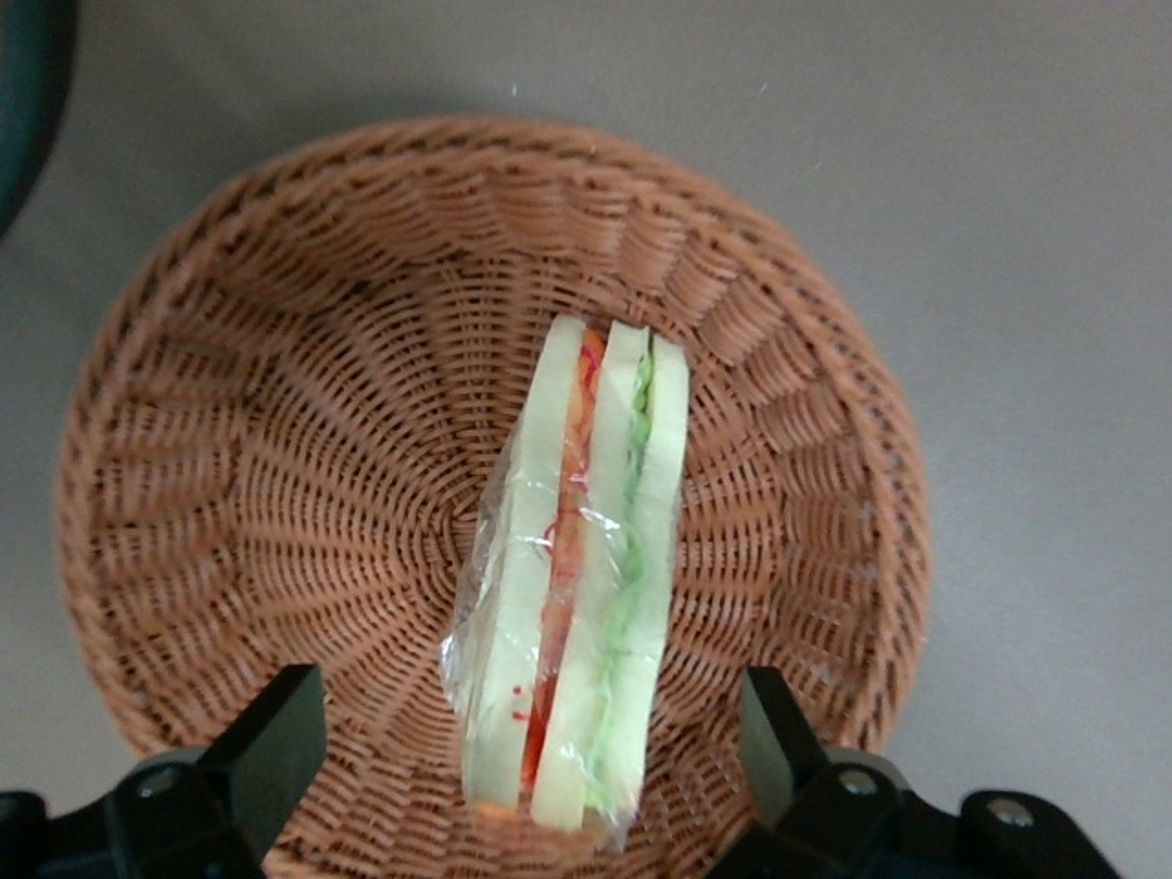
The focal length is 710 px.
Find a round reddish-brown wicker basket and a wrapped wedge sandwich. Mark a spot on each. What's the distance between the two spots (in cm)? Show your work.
Round reddish-brown wicker basket: at (259, 460), depth ≈ 27.6 cm
Wrapped wedge sandwich: at (572, 586), depth ≈ 19.6 cm
Difference across the image ≈ 12.9 cm
Depth difference = 27.6 - 19.6 = 8.0 cm
Distance = sqrt(difference across the image^2 + depth difference^2) = sqrt(12.9^2 + 8.0^2) = 15.2 cm
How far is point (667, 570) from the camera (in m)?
0.207
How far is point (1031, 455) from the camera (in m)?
0.274
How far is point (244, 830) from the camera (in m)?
0.113
